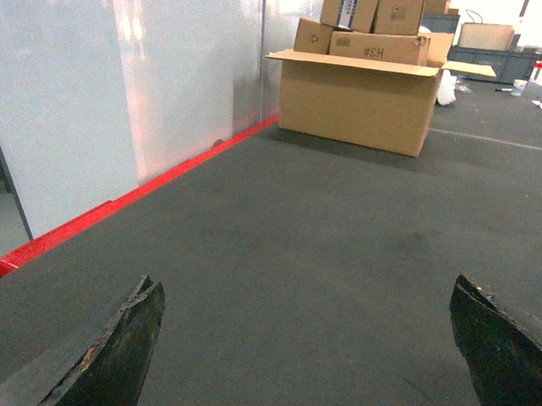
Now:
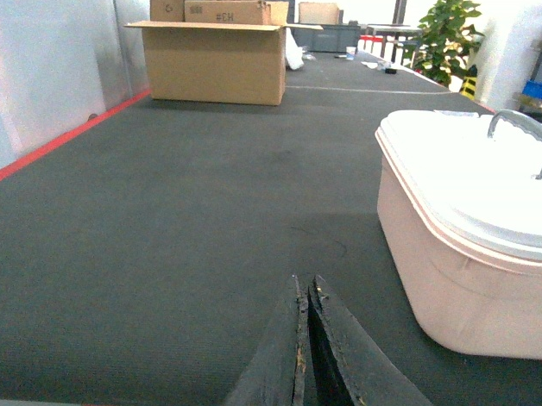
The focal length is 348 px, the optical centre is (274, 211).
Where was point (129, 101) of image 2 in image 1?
[258, 127]
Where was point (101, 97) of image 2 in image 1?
[230, 122]
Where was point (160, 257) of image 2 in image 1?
[228, 380]
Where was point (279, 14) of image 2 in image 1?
[439, 48]
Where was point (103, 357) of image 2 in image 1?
out of view
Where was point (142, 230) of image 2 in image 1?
[221, 326]
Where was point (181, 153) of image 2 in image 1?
[292, 212]
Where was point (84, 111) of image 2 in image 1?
[211, 136]
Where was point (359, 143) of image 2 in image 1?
[519, 238]
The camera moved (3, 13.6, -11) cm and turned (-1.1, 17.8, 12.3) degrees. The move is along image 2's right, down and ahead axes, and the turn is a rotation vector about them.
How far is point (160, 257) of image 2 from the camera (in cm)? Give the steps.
Same point in image 1: (228, 380)
Lens distortion: small
Without the rotation = (228, 380) rotated by (1.1, -17.8, -12.3) degrees = (152, 403)
Shift in y = 403 − 257 = 146 px
Pixels from centre = 403 − 211 = 192 px
Depth = (focal length × move down − pixels from centre × move ahead) ÷ shift = (348 × 13.6 − 192 × (-11)) ÷ 146 = (4732.8 − (-2112)) ÷ 146 = 6844.8 ÷ 146 = 46.9 cm
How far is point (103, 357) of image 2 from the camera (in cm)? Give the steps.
Same point in image 1: out of view, so can't triangulate
Depth by eye ≈ 34.0 cm
